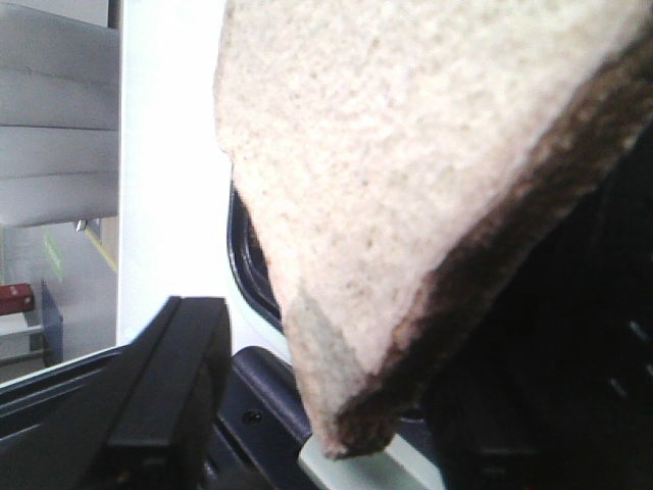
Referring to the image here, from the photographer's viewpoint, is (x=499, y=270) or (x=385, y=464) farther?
(x=385, y=464)

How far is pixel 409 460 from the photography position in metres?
0.14

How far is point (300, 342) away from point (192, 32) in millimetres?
299

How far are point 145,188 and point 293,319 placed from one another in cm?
36.4

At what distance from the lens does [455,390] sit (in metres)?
0.09

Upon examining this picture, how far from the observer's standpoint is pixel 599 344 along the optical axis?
9.0 cm

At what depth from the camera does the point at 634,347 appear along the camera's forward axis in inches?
3.41

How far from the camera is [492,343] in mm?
95

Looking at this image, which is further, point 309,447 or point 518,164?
point 309,447

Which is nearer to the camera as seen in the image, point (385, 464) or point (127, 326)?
point (385, 464)

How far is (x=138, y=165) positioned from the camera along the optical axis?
449 mm

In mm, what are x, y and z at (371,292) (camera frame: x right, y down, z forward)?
(8, 13, 91)

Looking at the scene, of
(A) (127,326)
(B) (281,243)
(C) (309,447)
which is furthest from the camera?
(A) (127,326)

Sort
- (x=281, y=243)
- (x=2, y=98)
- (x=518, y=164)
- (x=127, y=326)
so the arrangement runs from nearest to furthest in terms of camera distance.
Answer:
(x=518, y=164) < (x=281, y=243) < (x=127, y=326) < (x=2, y=98)

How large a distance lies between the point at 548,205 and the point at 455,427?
0.04 metres

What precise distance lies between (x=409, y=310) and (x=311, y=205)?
39 millimetres

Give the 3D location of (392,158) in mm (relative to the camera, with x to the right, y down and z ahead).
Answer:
(12, -11, 90)

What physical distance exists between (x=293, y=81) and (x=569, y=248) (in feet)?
0.24

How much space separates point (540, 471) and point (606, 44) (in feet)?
0.19

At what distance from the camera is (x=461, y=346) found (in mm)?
94

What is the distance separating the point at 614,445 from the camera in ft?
0.23

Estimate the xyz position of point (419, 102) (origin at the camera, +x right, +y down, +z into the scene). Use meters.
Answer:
(0.016, -0.021, 0.087)

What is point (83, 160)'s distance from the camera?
1253 mm
